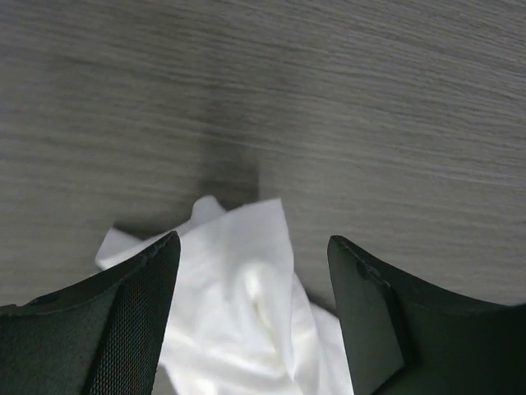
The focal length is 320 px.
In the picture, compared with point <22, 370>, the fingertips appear higher.
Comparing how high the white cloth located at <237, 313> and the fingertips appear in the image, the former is lower.
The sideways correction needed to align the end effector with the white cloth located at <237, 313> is 1.2 centimeters left.
